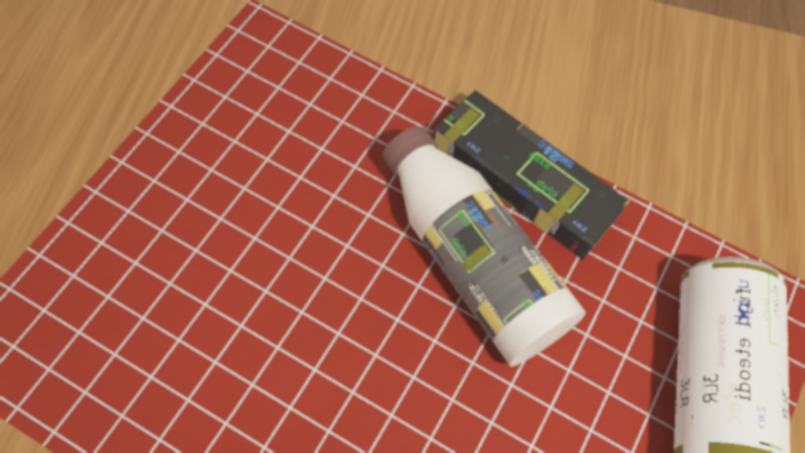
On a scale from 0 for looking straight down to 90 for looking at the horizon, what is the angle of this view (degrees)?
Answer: 27
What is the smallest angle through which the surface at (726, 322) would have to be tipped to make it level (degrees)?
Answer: 29
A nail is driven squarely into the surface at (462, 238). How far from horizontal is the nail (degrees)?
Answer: 56
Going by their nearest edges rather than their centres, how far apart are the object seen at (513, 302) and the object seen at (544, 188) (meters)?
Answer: 0.008
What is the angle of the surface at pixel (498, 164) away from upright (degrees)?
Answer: 90
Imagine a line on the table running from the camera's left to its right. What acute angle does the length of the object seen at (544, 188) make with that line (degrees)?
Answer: 40
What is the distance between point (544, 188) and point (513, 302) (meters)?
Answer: 0.089
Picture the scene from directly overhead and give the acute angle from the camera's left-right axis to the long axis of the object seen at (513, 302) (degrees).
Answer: 57
